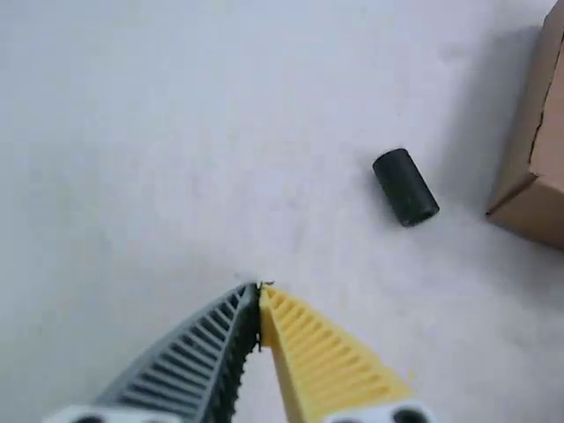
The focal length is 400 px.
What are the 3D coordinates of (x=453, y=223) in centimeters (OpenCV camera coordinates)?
(8.7, 0.6, 20.3)

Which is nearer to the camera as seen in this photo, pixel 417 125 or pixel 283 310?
pixel 283 310

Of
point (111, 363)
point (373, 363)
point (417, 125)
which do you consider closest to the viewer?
point (373, 363)

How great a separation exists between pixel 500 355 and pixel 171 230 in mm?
163

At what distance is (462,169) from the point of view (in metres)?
0.21

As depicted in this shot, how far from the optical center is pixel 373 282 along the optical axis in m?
0.19

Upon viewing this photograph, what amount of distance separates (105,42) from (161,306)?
16.3 cm

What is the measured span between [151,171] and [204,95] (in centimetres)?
5.4

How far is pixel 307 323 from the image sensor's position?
109mm

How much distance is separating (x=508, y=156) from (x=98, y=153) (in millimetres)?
215

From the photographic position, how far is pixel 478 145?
0.22 m

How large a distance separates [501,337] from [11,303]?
0.23m

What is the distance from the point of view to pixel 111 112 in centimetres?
21.8

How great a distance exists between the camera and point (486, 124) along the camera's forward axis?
8.88 inches

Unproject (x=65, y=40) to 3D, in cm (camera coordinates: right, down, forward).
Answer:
(-13.0, -10.3, 23.9)

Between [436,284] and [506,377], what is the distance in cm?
4.8

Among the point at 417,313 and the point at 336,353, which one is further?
the point at 417,313

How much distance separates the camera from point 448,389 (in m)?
0.17

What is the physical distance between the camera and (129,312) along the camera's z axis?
0.18 m

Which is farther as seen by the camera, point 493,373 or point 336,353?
point 493,373

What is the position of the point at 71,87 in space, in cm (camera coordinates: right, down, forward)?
(-11.8, -7.0, 22.3)

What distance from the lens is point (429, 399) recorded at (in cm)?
17.0

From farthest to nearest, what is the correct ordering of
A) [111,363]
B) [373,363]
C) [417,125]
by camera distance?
1. [417,125]
2. [111,363]
3. [373,363]
